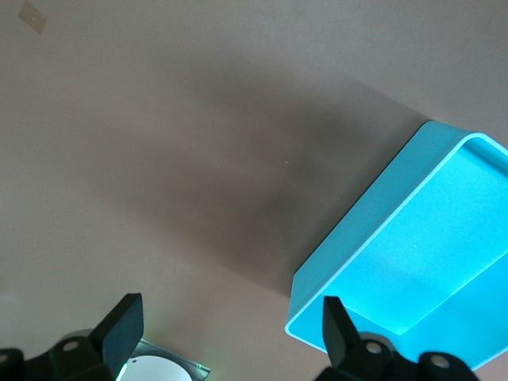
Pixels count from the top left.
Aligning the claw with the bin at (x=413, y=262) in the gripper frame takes 246 mm right and 78 mm down.
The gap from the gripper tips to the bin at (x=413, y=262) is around 380 mm.
